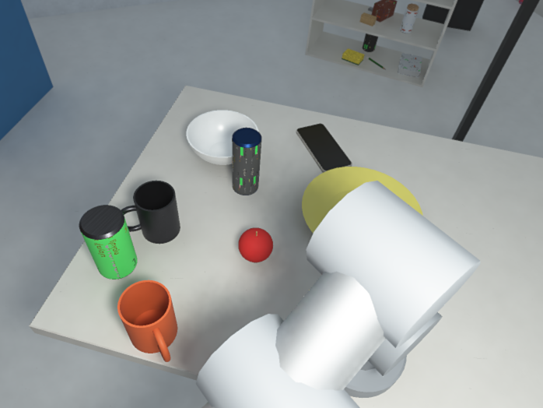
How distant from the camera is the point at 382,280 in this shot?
0.353m

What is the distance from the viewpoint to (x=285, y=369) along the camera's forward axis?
0.366 m

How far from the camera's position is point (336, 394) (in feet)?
1.203

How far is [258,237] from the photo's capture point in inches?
28.32

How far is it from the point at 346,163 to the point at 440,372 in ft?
1.458

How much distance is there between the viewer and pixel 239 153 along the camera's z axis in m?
0.765

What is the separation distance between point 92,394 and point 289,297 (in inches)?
35.19

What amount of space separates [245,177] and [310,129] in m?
0.252

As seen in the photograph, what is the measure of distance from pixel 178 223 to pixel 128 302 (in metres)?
0.188

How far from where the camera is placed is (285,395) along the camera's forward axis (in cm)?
35.3

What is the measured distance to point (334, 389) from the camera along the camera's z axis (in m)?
0.370

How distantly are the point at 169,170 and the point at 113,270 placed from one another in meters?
0.266

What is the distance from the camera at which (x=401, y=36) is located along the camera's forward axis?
91.48 inches

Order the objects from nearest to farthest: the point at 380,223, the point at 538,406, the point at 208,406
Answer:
the point at 380,223, the point at 208,406, the point at 538,406

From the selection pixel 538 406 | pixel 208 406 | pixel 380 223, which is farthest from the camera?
pixel 538 406

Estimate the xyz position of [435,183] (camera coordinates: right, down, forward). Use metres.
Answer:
(0.342, -0.043, 0.910)

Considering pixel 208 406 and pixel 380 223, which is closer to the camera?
pixel 380 223

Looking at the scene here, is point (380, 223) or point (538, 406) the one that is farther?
point (538, 406)

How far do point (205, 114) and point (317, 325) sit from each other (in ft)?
2.141

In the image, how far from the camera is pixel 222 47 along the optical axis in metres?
2.565

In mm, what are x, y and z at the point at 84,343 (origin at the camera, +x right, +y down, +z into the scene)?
(-286, 213, 646)

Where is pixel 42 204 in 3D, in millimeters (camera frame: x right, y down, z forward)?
(-926, 1, 1714)
